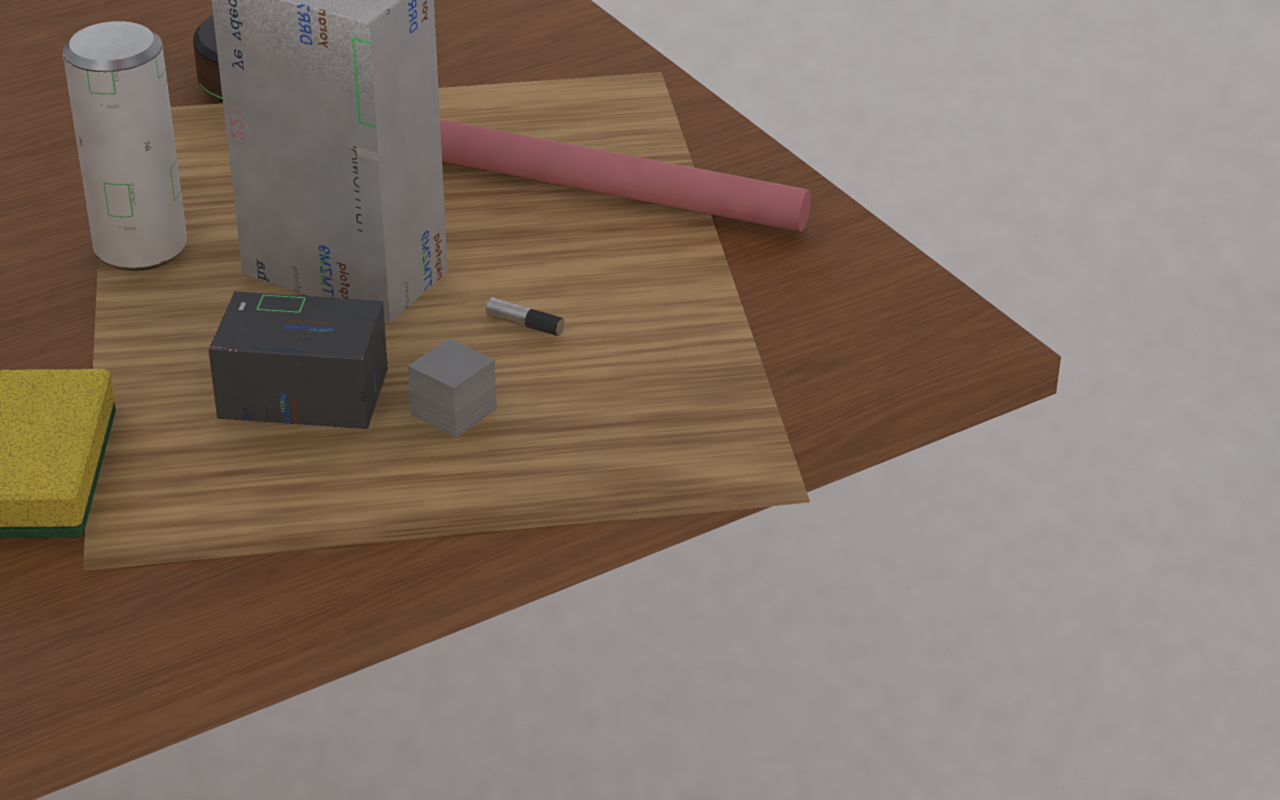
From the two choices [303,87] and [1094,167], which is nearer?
[303,87]

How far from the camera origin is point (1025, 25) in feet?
11.594

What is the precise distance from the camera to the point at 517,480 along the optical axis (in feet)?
3.878

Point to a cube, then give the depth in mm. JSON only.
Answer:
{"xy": [452, 387], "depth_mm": 1192}

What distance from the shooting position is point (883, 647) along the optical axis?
2.419 m

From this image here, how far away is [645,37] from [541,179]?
6.984ft

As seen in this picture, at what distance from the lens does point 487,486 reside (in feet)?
3.865

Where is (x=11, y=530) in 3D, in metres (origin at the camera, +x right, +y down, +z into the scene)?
(-0.304, 0.063, 1.140)

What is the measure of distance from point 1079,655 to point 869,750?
265mm

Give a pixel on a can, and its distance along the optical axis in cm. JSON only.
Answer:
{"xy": [126, 144], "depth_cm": 128.2}

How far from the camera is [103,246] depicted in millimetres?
1326

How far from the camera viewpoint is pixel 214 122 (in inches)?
57.91

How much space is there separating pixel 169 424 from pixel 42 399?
2.61 inches

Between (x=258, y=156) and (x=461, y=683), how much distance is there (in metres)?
1.175

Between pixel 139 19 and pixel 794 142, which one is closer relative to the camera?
pixel 139 19

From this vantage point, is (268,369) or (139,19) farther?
(139,19)

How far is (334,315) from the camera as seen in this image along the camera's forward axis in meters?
1.219

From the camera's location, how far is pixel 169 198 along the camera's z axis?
4.320ft

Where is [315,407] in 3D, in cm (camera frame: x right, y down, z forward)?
(-16.7, 0.4, 121.0)
